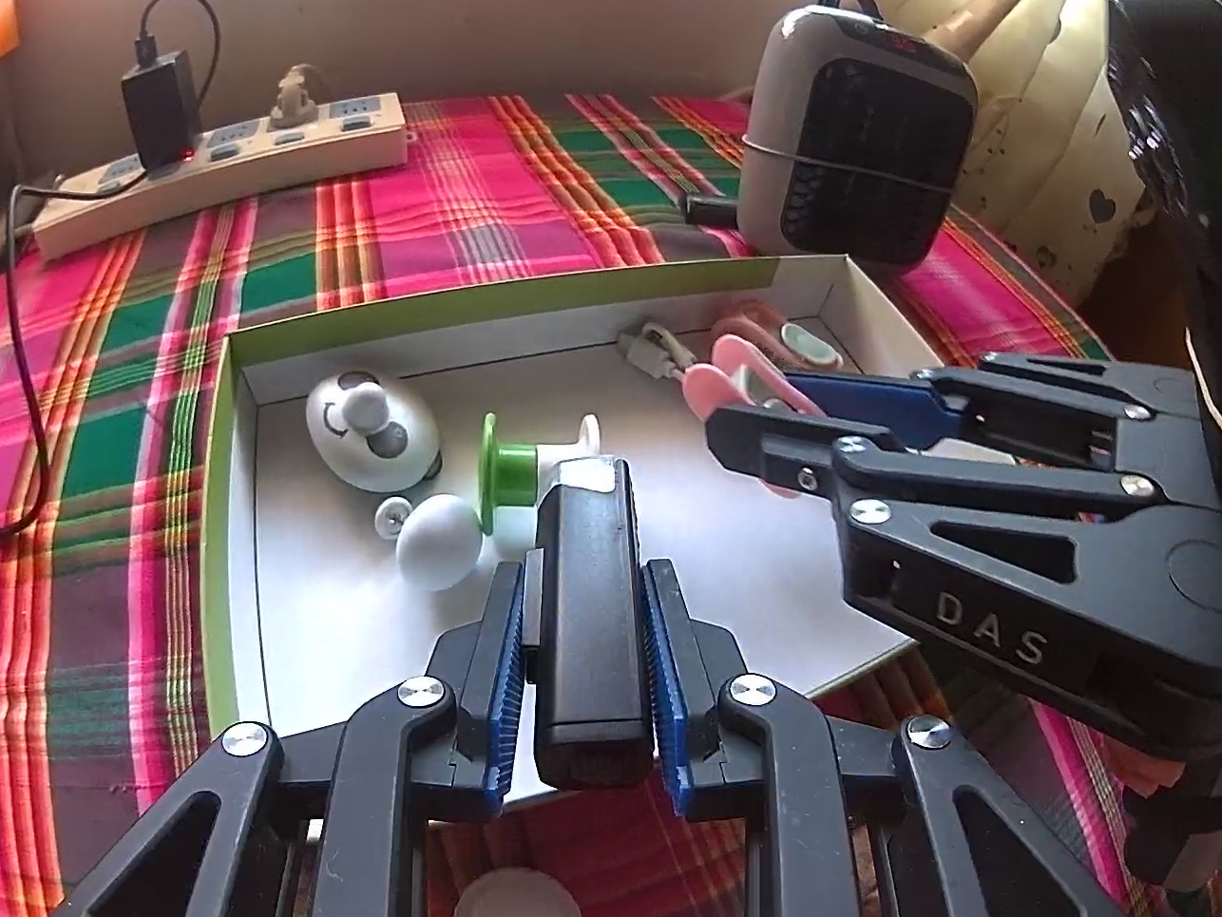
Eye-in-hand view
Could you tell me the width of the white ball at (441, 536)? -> Just about 2.1 centimeters.
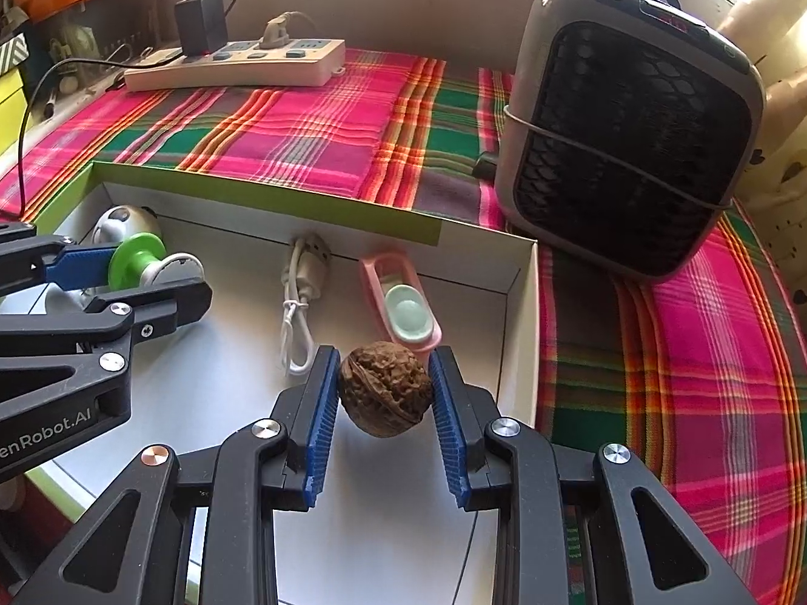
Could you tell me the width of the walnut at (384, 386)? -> Just about 2.7 centimeters.
